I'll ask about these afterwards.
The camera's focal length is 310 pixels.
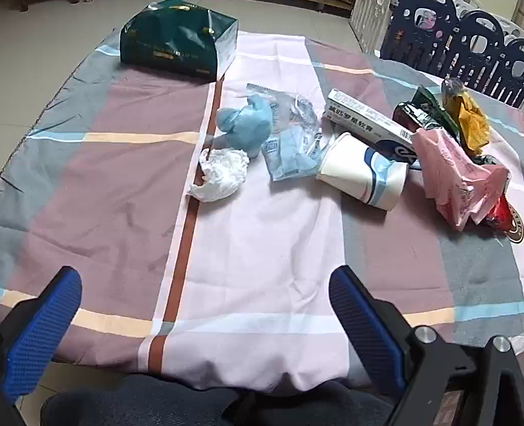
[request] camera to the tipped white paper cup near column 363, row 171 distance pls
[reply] approx. 29.1 centimeters
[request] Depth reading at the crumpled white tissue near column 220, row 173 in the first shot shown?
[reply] approx. 26.9 centimeters
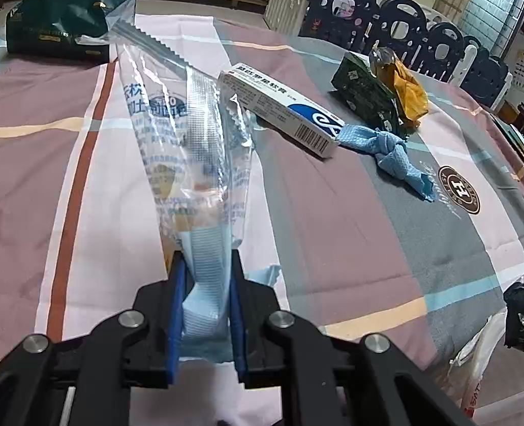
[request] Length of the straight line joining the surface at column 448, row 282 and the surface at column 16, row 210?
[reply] approx. 36.6 centimeters
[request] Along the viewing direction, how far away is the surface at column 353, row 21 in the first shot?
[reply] approx. 185.2 centimeters
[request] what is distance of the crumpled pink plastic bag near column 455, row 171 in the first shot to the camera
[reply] approx. 28.0 centimeters
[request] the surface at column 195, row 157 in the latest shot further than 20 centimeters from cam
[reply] no
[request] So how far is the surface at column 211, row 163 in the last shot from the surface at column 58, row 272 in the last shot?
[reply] approx. 12.7 centimeters
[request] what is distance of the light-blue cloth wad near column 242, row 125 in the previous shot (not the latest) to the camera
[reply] approx. 28.4 centimeters
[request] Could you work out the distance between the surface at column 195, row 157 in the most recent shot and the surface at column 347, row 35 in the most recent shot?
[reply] approx. 166.3 centimeters
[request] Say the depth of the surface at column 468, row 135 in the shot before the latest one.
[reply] approx. 39.2 centimeters
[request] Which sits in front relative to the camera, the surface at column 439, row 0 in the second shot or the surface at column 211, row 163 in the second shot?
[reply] the surface at column 211, row 163 in the second shot
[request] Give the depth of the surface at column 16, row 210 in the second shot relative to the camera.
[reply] approx. 16.7 centimeters
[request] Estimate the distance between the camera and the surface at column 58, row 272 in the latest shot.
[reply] approx. 15.8 centimeters
